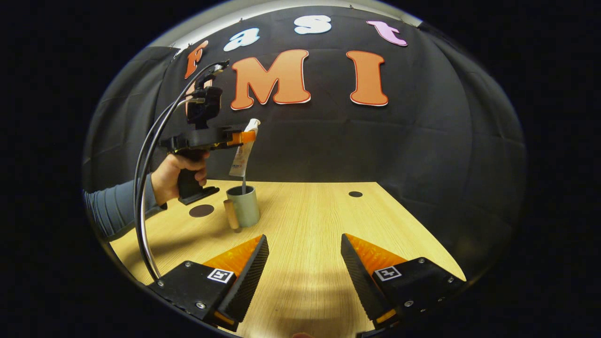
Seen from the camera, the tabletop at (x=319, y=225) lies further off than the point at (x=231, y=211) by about 4.8cm.
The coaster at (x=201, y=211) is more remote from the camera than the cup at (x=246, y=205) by 7.2cm.
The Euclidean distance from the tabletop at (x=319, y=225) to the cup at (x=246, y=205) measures 19.4cm.
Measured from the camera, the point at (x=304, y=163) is 66.0cm away.
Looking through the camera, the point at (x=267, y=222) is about 38.4cm away.
